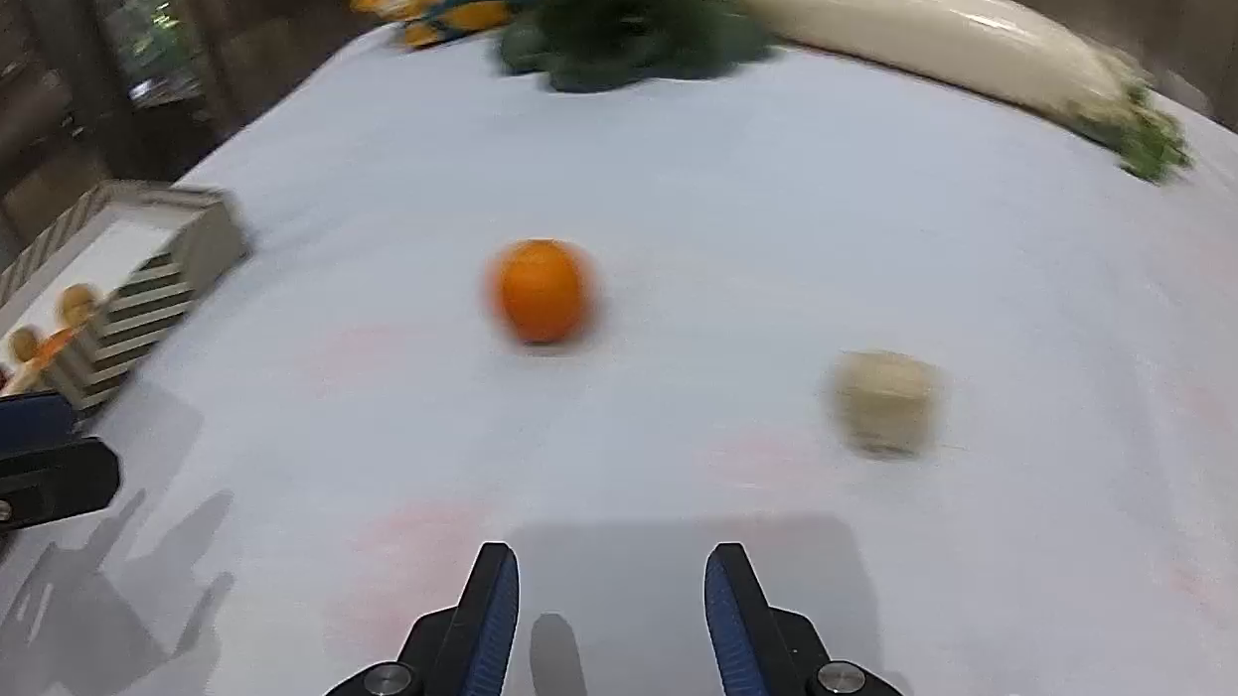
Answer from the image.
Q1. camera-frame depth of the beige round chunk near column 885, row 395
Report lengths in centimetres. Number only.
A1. 14.6

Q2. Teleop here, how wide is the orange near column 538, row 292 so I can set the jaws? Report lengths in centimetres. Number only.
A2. 2.9

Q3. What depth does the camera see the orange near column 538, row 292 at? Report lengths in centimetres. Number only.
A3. 18.1

